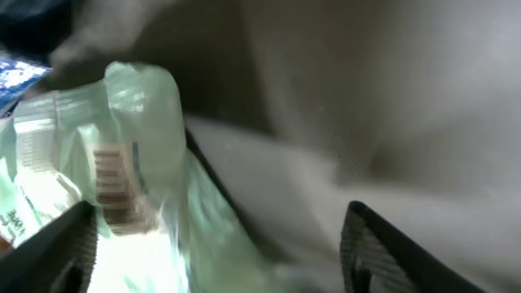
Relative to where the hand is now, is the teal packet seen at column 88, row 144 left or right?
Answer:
Left, as far as I can tell.
